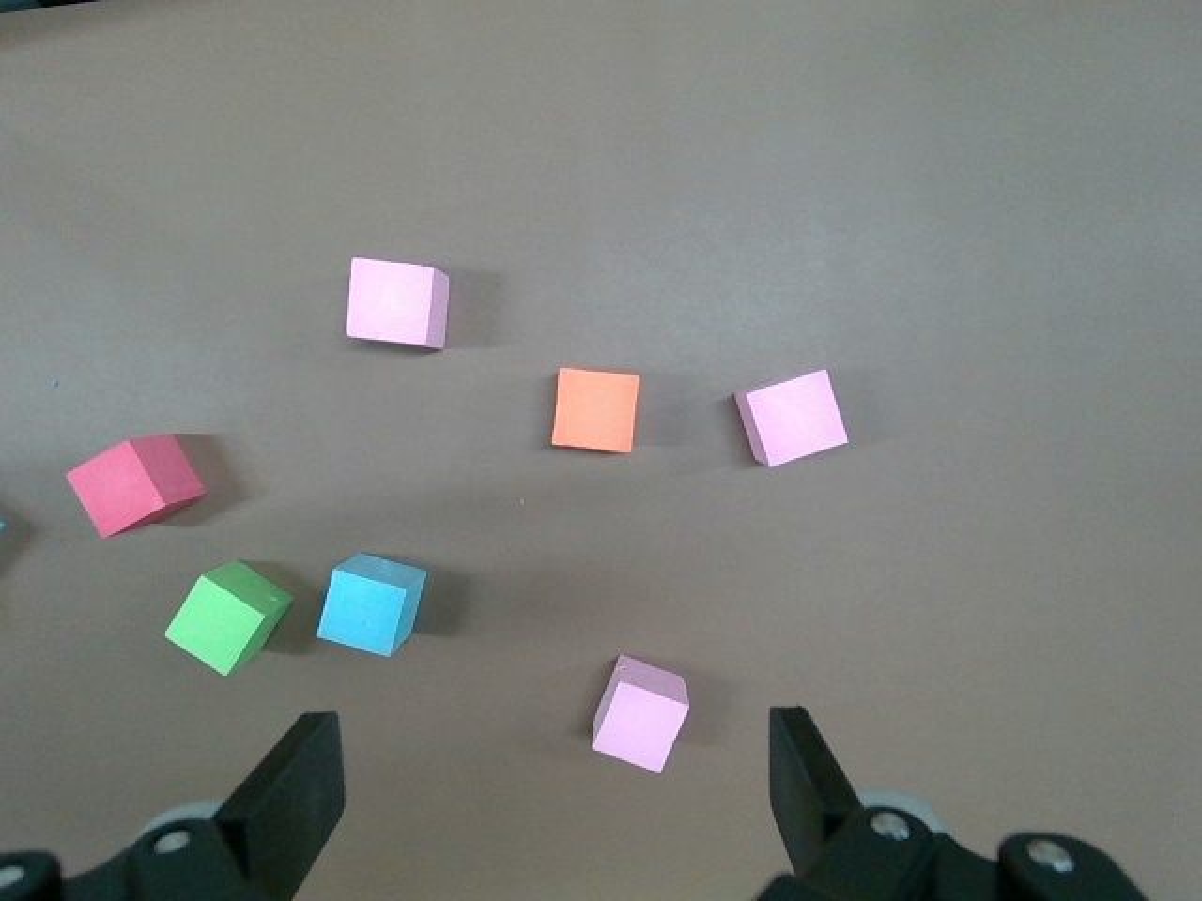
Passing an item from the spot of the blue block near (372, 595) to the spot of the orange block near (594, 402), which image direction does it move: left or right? right
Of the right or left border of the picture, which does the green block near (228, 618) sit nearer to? left
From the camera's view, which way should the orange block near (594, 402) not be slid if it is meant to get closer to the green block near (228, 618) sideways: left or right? right
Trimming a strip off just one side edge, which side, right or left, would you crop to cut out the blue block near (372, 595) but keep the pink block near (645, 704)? left
